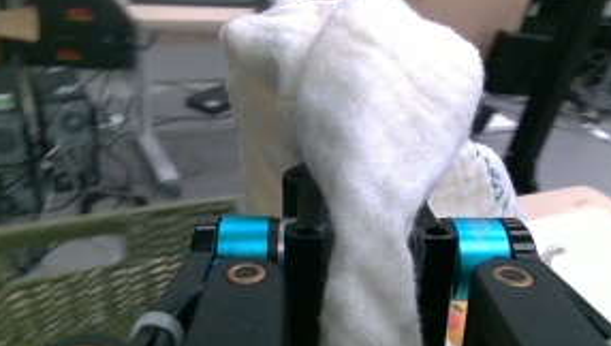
Q1. Distance from camera: which is greater, point (347, 142) or point (193, 118)? Use a full sentence.
A1. Checking point (347, 142) against point (193, 118), the farther from the camera turns out to be point (193, 118).

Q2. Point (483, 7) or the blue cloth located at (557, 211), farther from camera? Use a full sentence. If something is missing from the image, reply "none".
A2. none

Q3. How far does the cloth located at (377, 137) sit from point (550, 174)? Use a full sentence. If something is missing from the image, reply "none".
A3. The direct distance between point (550, 174) and the cloth located at (377, 137) works out to 246 centimetres.

